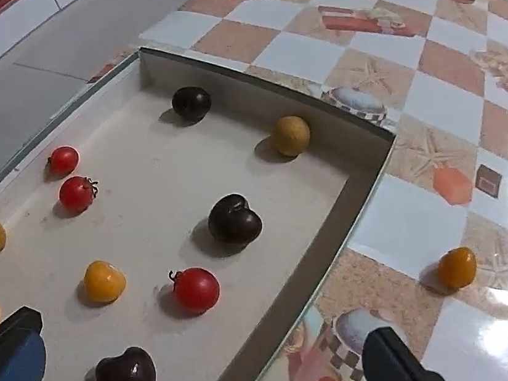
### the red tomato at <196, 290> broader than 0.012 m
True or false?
True.

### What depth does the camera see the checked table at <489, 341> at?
0.156 m.

